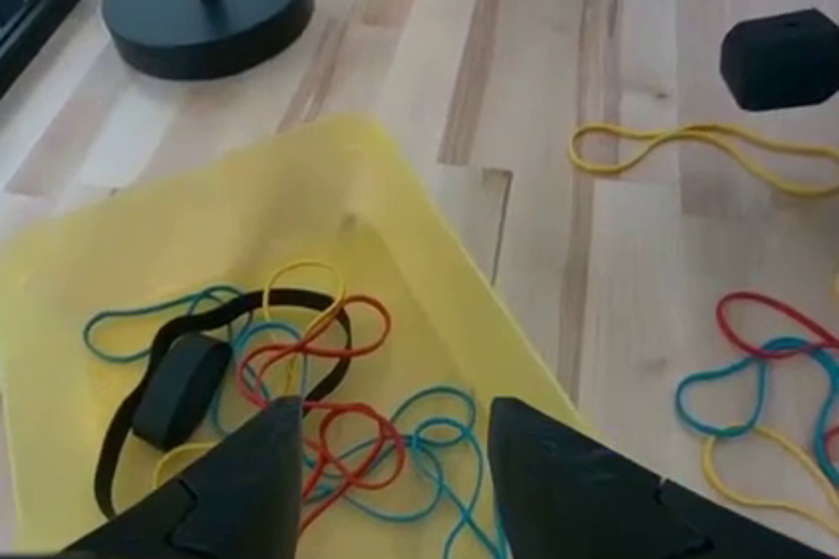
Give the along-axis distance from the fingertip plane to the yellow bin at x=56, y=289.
Close to 20.0 cm.
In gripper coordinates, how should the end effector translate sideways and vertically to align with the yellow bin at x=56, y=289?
The gripper should go 14.8 cm to the left and 4.0 cm down.
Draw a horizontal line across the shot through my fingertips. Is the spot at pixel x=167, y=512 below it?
Yes.
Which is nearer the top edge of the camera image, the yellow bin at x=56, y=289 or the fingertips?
The yellow bin at x=56, y=289 is closer to the top edge than the fingertips.
